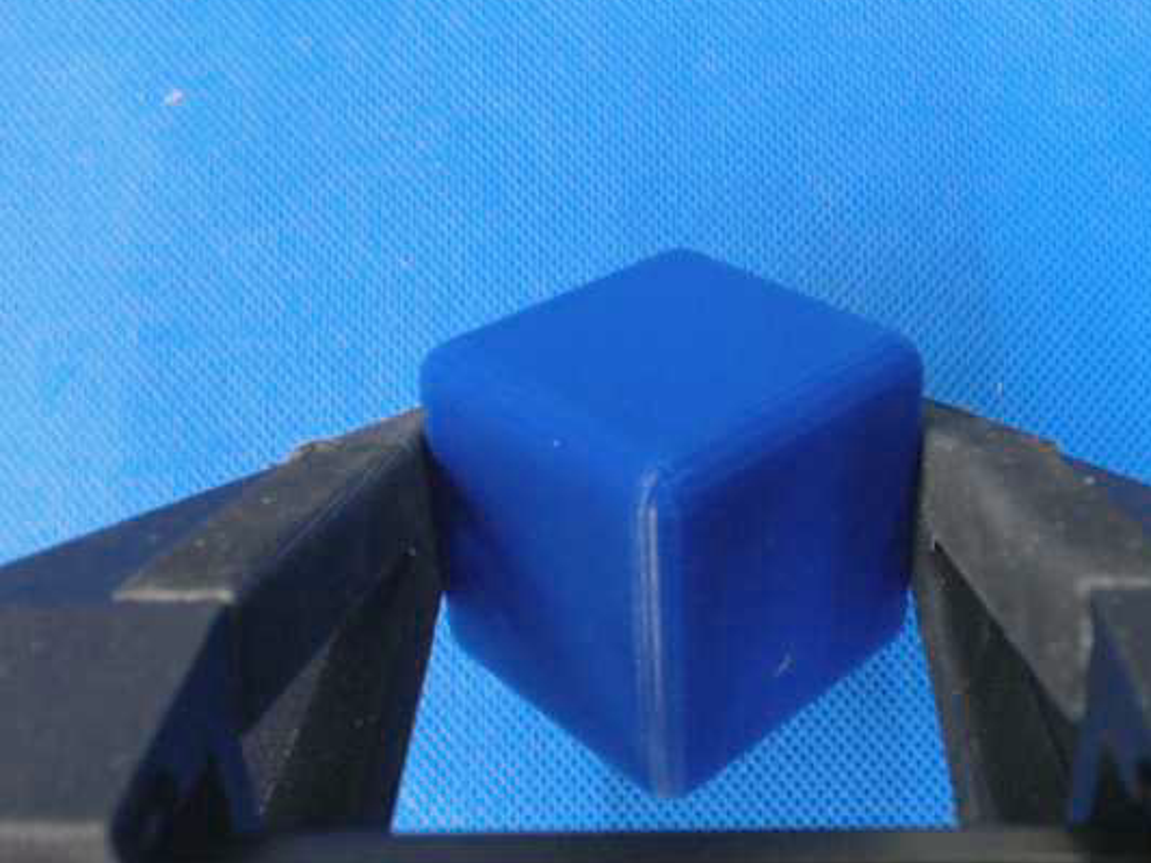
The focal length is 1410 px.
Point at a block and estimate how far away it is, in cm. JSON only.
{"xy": [676, 446], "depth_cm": 12.6}
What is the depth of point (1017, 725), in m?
0.121
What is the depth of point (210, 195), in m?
0.206
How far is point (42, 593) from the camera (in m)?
0.092
